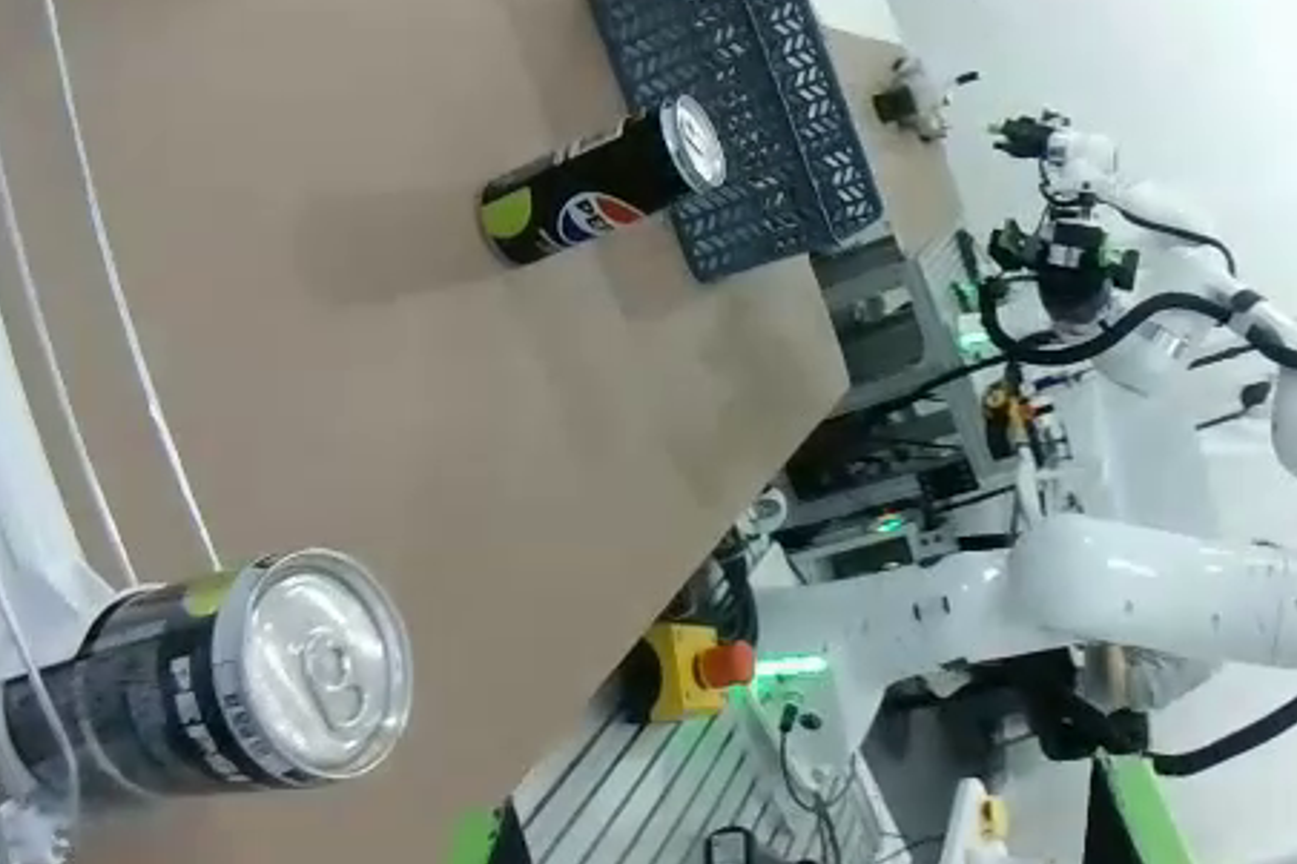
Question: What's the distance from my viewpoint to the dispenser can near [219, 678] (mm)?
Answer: 204 millimetres

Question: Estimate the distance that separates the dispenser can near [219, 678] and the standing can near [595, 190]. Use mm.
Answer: 419 millimetres

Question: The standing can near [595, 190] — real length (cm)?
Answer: 15.0 centimetres

